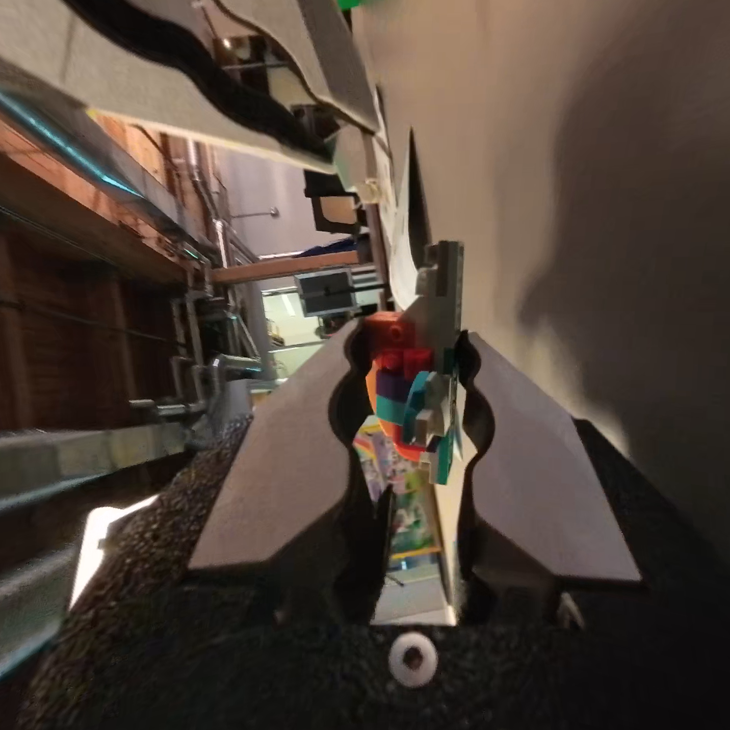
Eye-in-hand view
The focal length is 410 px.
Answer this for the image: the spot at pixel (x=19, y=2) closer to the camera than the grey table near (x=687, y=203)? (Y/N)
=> N
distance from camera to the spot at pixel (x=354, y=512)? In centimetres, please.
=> 7.4 centimetres
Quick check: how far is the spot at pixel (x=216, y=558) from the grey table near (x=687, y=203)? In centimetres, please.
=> 9.6 centimetres
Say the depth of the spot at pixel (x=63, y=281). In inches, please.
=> 160.2 inches
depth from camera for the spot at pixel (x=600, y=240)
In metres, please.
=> 0.089 metres
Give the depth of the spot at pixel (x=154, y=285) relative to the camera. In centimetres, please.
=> 505.2 centimetres
